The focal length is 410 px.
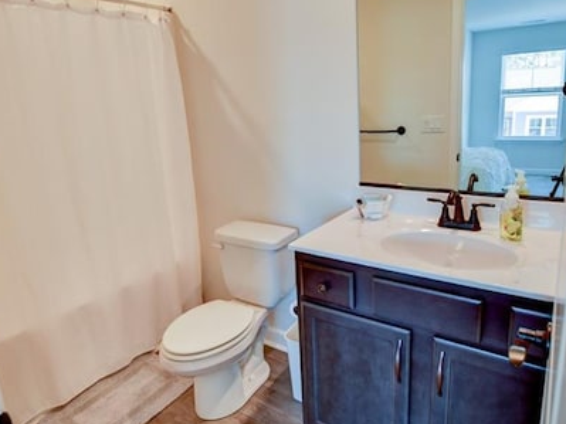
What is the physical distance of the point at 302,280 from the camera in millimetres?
1552

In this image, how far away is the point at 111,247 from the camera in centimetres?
217

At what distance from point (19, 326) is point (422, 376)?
1718mm

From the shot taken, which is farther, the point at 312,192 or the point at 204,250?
the point at 204,250

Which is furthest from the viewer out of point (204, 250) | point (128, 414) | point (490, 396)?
point (204, 250)

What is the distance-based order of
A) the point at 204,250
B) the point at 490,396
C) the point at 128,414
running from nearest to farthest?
the point at 490,396 → the point at 128,414 → the point at 204,250

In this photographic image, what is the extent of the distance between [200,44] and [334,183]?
1.09 meters

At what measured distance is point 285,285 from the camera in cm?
216

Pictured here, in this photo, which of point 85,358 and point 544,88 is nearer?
point 544,88

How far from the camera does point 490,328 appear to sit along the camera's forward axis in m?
1.20

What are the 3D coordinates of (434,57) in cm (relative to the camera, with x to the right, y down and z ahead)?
(62, -63, 163)

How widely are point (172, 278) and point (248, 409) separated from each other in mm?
882

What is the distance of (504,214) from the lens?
1.48 m

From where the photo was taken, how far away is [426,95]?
168cm

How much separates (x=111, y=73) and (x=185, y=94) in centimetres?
45

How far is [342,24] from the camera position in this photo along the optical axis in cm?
175

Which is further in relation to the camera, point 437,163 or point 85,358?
point 85,358

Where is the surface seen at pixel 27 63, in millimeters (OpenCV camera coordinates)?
(-1139, -666, 1761)

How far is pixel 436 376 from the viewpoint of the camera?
1321 mm

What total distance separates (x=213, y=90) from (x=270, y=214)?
30.3 inches

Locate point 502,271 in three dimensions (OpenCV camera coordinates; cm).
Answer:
(65, 17, 123)

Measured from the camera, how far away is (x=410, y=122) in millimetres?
1741

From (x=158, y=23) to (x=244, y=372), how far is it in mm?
1920
